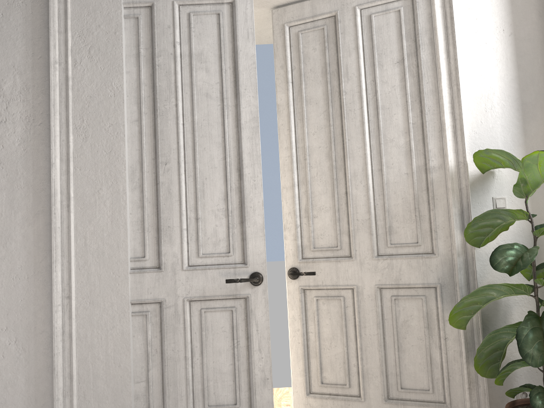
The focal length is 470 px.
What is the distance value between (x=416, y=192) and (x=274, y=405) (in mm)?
1893

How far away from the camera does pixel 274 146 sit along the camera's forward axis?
4306 centimetres

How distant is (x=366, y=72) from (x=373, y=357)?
1.77 m

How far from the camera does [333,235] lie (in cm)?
302

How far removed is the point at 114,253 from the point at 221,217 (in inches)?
25.4

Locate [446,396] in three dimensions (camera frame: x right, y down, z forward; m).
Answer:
(1.00, 1.10, 2.68)

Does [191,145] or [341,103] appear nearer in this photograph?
[191,145]

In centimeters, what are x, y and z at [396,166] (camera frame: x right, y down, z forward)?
(76, -23, 289)

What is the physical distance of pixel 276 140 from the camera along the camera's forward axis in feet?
141

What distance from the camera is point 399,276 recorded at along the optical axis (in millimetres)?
2824

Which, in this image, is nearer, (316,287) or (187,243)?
(187,243)

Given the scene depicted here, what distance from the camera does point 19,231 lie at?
2.71 m

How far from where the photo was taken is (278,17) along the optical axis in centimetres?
326

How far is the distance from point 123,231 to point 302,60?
5.29 feet

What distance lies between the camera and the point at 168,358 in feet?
8.74

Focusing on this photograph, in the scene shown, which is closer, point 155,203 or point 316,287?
point 155,203

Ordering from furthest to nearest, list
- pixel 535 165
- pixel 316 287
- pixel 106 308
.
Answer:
1. pixel 316 287
2. pixel 106 308
3. pixel 535 165

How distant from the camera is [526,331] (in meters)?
2.18

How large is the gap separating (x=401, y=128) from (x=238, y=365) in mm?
1712

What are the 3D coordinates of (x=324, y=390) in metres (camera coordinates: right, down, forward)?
(0.33, 1.18, 2.98)

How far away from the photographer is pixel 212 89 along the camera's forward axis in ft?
9.30

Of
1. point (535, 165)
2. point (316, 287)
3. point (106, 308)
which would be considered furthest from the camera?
point (316, 287)

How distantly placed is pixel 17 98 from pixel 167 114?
0.88 metres
